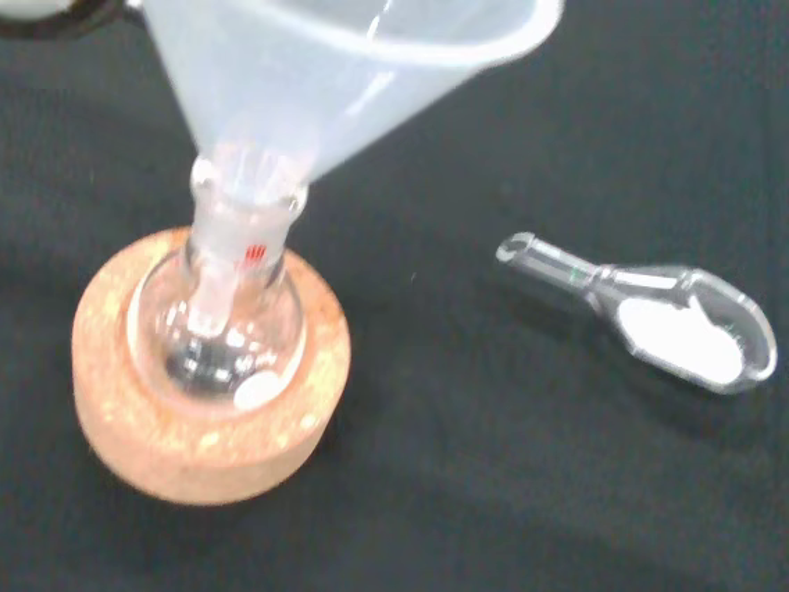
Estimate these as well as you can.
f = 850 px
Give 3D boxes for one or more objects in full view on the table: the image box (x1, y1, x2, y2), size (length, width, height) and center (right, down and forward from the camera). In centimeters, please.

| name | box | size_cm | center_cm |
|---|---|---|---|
| glass weighing funnel | [496, 232, 776, 395] | [10.4, 3.1, 2.7] | [8.7, 0.5, 31.5] |

